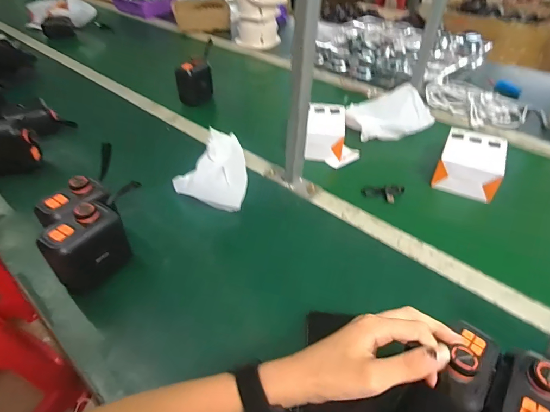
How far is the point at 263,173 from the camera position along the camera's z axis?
659 mm

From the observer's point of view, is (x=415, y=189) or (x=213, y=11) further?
(x=213, y=11)

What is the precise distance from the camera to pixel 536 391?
0.944ft

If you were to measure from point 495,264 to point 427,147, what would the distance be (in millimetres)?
275

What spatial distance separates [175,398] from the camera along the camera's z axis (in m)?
0.302

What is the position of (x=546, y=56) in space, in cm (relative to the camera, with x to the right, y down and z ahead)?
(149.0, -82.0, 191.3)

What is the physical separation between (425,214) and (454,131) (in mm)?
190

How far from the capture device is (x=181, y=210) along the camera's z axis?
56.4 cm

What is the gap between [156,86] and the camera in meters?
1.670

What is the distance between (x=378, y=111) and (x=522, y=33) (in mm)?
1496

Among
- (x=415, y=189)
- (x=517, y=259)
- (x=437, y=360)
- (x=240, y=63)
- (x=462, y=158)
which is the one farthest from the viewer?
(x=240, y=63)

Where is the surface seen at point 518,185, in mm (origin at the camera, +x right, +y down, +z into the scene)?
(508, -42, 727)

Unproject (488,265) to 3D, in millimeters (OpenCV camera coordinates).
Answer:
(432, 121, 706)

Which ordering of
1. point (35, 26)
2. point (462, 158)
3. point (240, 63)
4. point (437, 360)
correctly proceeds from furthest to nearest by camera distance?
point (35, 26) > point (240, 63) > point (462, 158) > point (437, 360)

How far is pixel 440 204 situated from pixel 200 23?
4.365ft

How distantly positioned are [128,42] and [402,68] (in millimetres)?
1177

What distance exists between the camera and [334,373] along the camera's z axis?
0.881 ft

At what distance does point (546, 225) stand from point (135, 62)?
1.616 m

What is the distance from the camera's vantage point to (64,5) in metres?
1.411

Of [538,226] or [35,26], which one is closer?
[538,226]

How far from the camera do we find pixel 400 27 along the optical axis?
3.928ft

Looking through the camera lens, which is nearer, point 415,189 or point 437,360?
point 437,360

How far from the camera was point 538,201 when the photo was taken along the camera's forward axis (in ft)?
2.197
